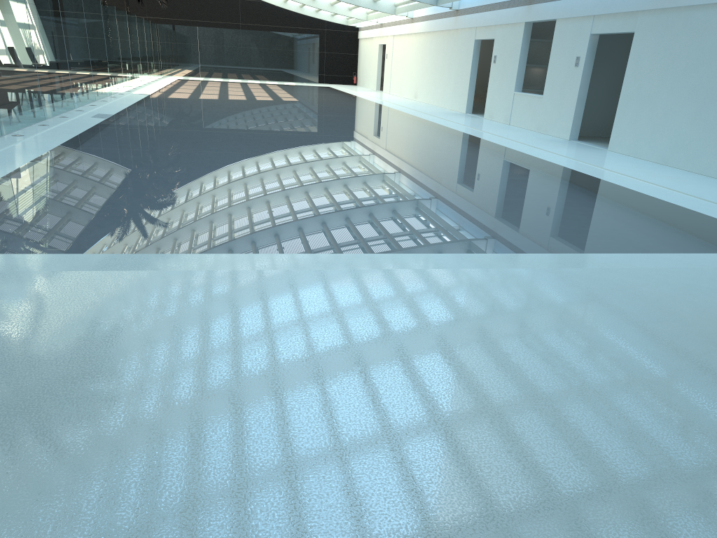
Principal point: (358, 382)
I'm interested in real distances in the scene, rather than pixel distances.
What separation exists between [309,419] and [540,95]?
16.3 m

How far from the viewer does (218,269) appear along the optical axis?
4692mm

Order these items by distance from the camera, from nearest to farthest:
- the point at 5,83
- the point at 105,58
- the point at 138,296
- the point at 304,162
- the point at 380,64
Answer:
1. the point at 138,296
2. the point at 304,162
3. the point at 5,83
4. the point at 105,58
5. the point at 380,64

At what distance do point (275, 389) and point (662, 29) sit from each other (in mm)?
12490

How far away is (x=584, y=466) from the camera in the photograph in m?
2.57

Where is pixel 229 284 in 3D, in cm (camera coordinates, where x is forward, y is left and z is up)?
(434, 92, 70)

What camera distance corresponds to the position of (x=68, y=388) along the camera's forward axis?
2914 millimetres

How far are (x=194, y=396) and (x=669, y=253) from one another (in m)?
5.03

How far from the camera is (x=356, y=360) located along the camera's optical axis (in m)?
3.35

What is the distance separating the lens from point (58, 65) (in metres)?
13.9

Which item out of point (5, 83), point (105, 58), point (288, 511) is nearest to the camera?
point (288, 511)

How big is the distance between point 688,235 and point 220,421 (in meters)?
6.05

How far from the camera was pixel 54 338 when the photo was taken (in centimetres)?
339

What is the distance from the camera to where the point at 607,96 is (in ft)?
51.2

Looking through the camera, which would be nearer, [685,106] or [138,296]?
[138,296]

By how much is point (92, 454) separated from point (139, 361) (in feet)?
2.79

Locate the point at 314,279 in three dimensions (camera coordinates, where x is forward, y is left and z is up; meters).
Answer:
(4.54, 0.33, 0.77)

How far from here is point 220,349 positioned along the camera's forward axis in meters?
3.38

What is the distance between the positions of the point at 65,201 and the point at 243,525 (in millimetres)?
5716

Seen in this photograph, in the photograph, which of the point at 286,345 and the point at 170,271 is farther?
the point at 170,271

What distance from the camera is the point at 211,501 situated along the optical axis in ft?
7.35

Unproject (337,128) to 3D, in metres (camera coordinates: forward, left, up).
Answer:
(14.85, 0.52, 6.18)
